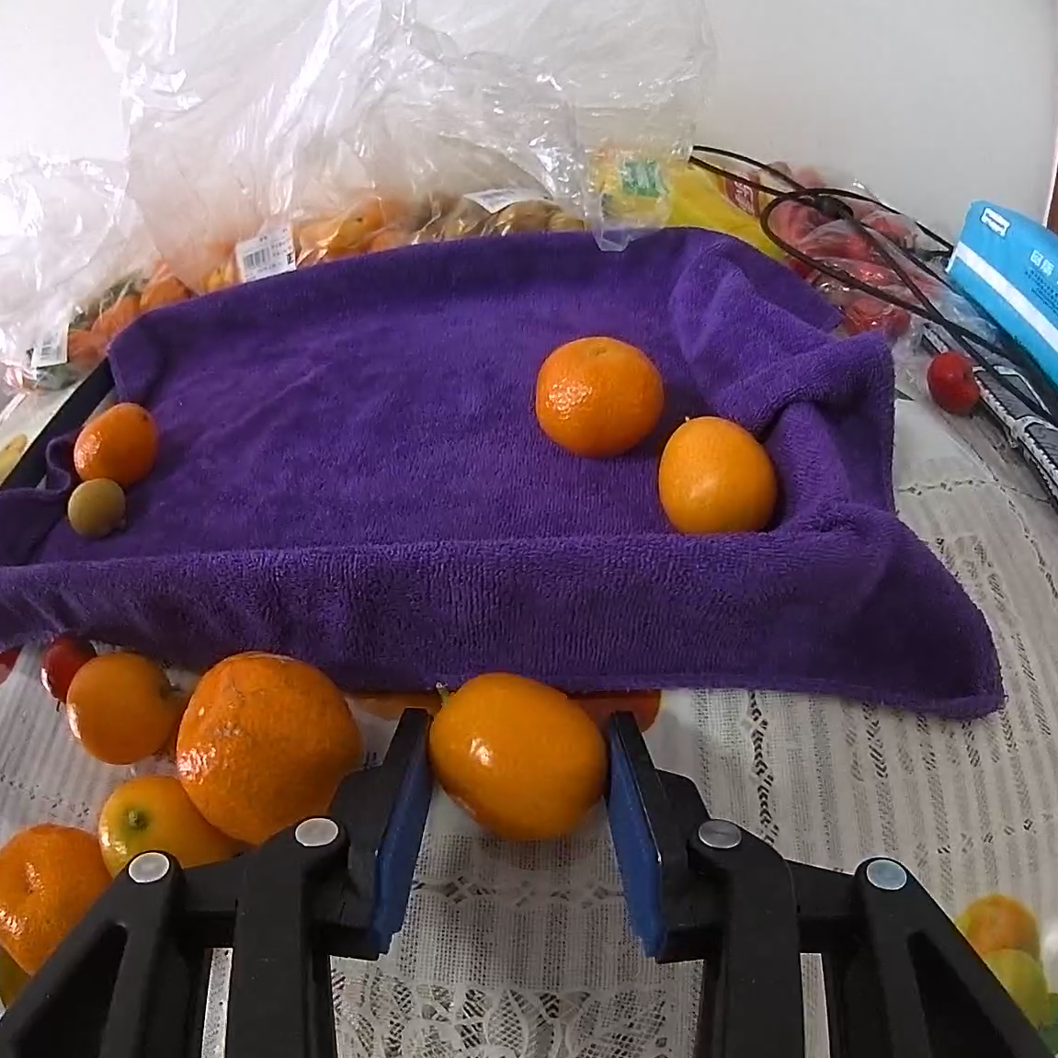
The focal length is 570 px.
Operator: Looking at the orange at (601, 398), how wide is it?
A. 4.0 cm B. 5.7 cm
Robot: A. 4.0 cm
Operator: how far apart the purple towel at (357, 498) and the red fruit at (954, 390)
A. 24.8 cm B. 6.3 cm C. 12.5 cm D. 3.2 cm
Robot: A. 24.8 cm
